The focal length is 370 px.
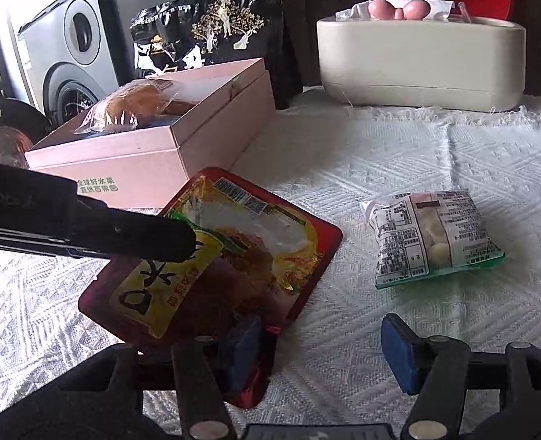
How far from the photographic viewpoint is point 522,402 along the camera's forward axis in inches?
1.98

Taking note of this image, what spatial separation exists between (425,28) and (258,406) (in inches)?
14.14

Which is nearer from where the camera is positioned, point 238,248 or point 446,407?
point 446,407

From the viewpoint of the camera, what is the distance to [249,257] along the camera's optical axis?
0.18 metres

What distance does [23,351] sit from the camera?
18.9 cm

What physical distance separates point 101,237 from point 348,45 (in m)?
0.34

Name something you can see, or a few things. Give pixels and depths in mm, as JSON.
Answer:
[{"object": "bench", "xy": [487, 175], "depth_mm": 245}, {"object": "green packet", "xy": [433, 238], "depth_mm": 176}, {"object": "pink box", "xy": [175, 145], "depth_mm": 249}]

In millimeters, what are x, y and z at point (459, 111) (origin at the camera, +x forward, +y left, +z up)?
(348, -199, 118)

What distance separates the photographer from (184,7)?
0.42 meters

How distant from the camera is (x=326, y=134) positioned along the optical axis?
1.135 feet

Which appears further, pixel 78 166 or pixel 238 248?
pixel 78 166

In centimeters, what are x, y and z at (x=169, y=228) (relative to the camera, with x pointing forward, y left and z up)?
(15.2, 4.2, -0.3)

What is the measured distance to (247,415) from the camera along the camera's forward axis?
0.14 meters

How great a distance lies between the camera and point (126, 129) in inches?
12.43

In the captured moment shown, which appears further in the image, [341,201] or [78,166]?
[78,166]

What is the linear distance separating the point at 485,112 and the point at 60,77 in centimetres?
112.5

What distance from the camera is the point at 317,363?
0.506 ft

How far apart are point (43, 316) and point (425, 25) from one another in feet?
1.36
